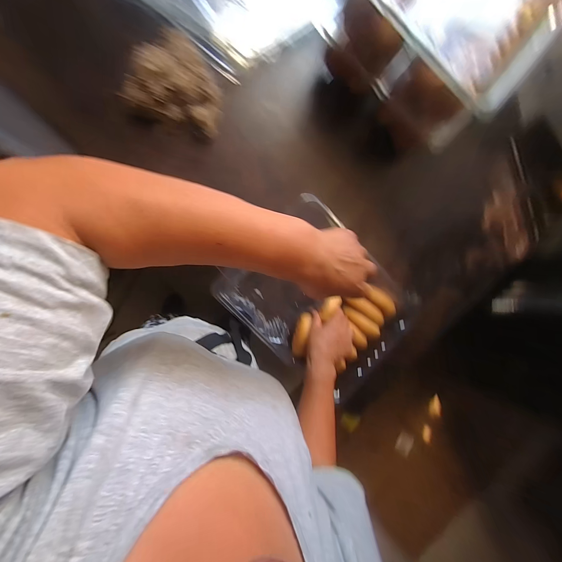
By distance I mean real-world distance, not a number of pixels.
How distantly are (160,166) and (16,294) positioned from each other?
55.3 centimetres

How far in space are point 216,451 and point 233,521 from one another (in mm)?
45

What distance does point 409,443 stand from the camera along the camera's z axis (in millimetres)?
1532

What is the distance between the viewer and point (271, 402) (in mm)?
312

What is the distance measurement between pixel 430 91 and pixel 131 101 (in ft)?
2.226

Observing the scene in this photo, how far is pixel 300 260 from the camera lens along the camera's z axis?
0.228 m

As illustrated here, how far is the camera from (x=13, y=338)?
12.3cm

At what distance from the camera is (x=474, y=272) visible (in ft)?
2.419

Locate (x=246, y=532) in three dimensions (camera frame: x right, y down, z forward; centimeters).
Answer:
(-2.3, 16.8, 16.8)

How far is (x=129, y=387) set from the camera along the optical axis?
0.207 metres

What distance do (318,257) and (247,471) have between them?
19.2 centimetres

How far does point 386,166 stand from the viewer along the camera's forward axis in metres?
0.711

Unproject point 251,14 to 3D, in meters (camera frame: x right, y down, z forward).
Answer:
(-0.076, -0.690, 0.651)

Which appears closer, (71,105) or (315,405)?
(315,405)

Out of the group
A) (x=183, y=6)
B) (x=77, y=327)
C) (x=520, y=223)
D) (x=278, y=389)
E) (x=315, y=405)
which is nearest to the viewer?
(x=77, y=327)

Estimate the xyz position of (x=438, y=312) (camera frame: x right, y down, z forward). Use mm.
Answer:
(548, 111, 872)

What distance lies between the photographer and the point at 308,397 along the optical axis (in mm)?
465

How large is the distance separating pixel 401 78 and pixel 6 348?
827 millimetres

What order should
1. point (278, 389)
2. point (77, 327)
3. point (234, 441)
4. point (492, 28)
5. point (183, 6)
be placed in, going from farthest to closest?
point (183, 6) → point (492, 28) → point (278, 389) → point (234, 441) → point (77, 327)

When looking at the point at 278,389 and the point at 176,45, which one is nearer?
the point at 278,389

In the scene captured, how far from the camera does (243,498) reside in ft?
0.609

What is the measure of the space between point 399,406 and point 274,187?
1560 millimetres

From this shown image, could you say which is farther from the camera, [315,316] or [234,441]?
[315,316]
